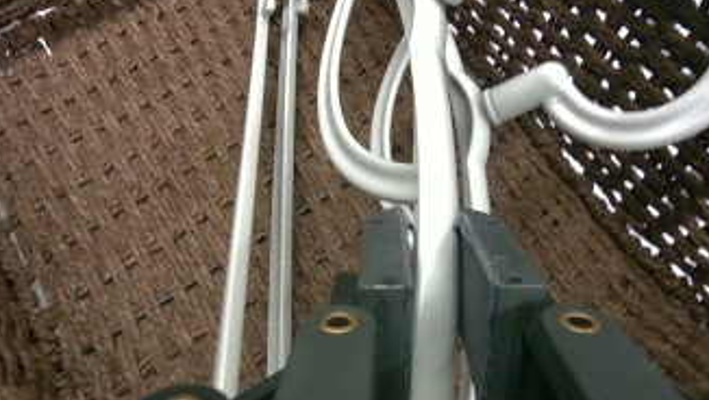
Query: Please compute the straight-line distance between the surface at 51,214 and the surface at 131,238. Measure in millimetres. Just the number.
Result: 41
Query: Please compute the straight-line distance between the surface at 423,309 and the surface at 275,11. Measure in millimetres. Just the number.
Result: 236
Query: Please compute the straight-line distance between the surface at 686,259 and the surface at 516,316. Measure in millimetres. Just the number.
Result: 171
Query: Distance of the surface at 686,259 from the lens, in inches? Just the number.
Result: 7.6
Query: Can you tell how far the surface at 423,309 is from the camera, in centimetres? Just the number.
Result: 8.8
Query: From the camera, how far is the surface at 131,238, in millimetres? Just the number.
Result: 225
